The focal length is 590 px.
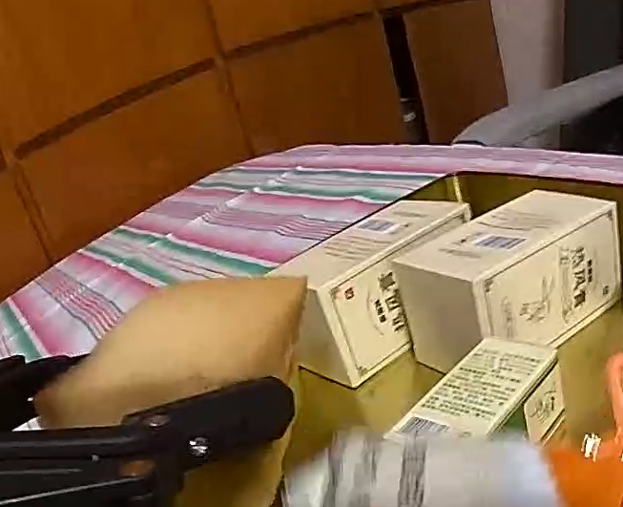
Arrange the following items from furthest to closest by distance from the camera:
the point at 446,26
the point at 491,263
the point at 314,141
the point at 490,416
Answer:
1. the point at 446,26
2. the point at 314,141
3. the point at 491,263
4. the point at 490,416

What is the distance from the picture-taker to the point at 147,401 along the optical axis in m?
0.172

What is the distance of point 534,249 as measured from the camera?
8.44 inches

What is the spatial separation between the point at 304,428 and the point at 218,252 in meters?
0.306

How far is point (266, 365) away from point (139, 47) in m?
0.846

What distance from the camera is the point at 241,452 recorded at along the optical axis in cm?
16.5

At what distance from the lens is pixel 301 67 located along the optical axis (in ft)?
3.538

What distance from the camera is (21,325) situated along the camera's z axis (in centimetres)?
56.1

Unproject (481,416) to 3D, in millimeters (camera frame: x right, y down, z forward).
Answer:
(49, 47, 159)

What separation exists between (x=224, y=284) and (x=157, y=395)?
0.187ft

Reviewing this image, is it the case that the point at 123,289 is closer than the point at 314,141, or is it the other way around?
the point at 123,289

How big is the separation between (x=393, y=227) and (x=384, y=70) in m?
1.002

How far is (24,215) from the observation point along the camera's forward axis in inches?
31.90

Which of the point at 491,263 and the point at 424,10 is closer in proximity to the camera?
the point at 491,263

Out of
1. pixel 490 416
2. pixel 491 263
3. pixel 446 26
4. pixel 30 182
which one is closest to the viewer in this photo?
pixel 490 416

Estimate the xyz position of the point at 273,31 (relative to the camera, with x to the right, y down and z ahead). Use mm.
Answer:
(-86, -411, 1031)

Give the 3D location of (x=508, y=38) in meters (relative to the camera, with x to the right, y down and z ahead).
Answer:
(0.467, -0.576, 1.393)

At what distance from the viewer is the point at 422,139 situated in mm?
1292

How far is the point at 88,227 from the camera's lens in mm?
878

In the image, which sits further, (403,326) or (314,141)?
(314,141)

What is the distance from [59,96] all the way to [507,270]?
31.74 inches

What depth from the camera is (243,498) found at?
6.65 inches

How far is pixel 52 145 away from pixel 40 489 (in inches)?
32.62
